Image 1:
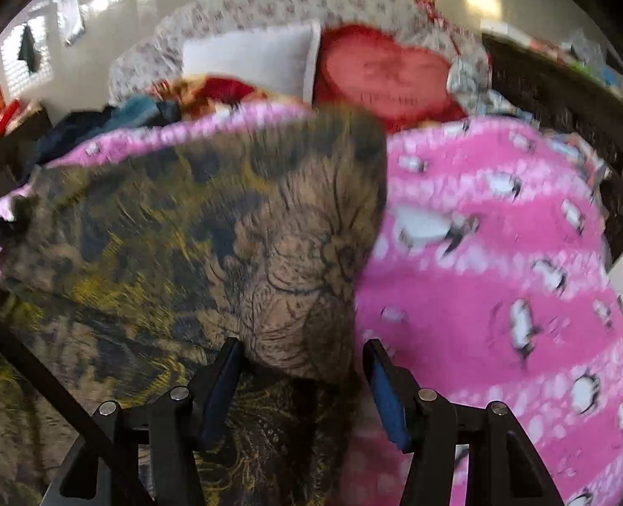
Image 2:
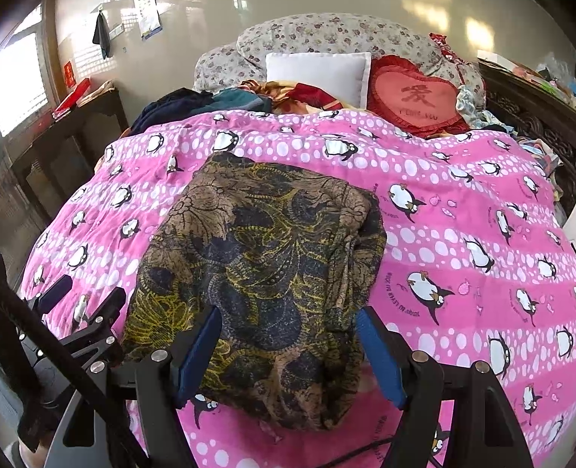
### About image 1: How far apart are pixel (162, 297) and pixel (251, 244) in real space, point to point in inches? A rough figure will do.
2 inches.

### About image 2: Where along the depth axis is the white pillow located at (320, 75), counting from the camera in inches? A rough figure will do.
27 inches.

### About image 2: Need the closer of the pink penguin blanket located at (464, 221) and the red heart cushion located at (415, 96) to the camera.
The pink penguin blanket.

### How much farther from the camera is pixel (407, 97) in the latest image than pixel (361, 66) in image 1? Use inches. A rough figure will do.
5 inches.

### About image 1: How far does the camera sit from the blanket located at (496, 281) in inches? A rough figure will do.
5 inches.

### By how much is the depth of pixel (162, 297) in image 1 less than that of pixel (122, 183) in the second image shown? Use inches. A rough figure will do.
9 inches.

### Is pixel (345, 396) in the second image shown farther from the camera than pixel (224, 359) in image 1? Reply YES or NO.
YES.

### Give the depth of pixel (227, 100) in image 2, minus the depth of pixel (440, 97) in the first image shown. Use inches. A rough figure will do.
9 inches.

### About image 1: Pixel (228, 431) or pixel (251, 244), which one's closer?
Pixel (228, 431).

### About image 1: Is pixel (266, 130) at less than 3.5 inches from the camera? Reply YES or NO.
NO.

